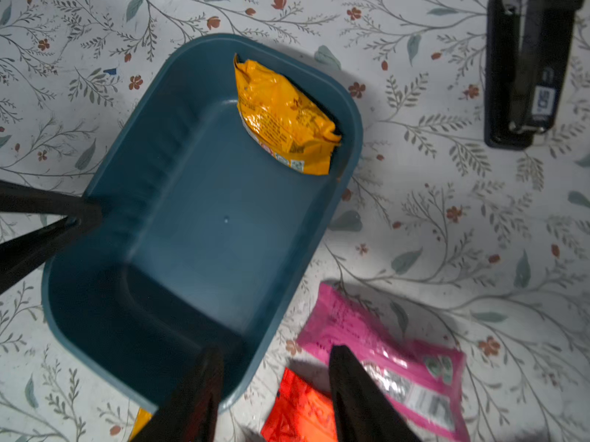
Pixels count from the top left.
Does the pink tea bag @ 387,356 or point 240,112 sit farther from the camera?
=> It would be point 240,112.
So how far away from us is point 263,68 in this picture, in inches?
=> Close to 7.5 inches.
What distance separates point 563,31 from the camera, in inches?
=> Roughly 7.9 inches from the viewpoint.
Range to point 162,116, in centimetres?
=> Maybe 19.7 centimetres.
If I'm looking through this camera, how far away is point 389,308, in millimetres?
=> The depth is 228 millimetres.
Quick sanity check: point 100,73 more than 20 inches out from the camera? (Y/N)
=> N
